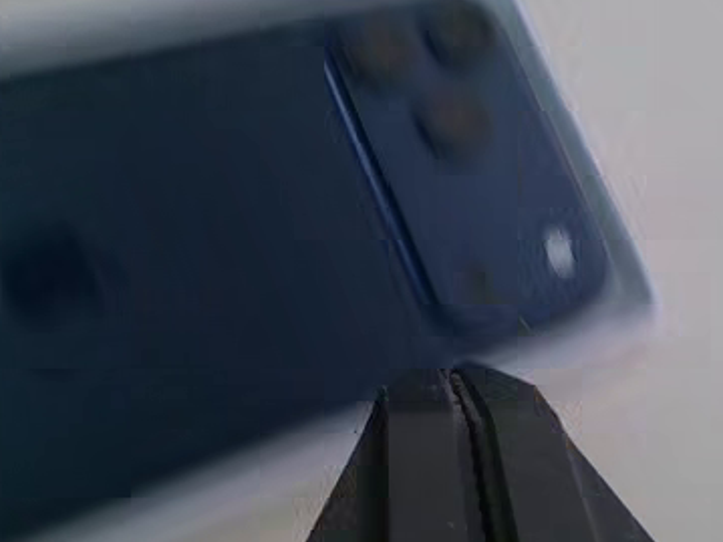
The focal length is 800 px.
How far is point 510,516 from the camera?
64 mm

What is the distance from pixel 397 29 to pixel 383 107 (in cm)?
2.3

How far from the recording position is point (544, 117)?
182mm

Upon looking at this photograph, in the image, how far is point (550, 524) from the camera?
0.210 feet

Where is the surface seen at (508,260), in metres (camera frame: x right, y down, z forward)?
(0.030, -0.002, 0.163)

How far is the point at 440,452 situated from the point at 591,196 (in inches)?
4.90

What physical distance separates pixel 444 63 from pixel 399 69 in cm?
1.2

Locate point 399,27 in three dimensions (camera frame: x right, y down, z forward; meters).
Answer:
(0.008, -0.052, 0.176)

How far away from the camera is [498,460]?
0.232 feet

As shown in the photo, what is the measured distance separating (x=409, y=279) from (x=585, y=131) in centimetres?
6.9

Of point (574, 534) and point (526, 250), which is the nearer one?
point (574, 534)

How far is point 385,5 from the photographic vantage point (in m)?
0.179

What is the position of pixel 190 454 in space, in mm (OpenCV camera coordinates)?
(-27, 29, 126)

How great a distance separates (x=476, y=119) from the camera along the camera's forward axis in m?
0.172

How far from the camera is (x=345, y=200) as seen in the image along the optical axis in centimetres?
15.3

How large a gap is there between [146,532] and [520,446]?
72 mm

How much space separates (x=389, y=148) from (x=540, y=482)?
0.103m

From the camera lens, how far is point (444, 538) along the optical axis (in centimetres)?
6.2

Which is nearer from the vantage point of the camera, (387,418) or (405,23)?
(387,418)

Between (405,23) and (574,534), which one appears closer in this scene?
(574,534)

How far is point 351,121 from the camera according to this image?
0.527 ft
